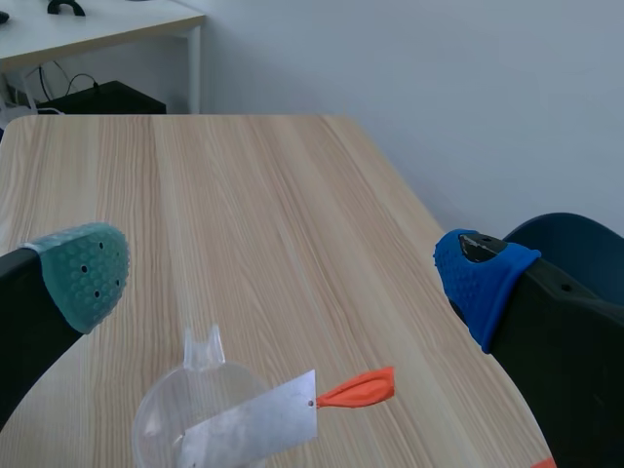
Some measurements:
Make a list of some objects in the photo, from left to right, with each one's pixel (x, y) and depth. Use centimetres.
- white desk: [31, 36], 95.2 cm
- black box: [113, 97], 141.9 cm
- clear plastic cup: [207, 385], 29.9 cm

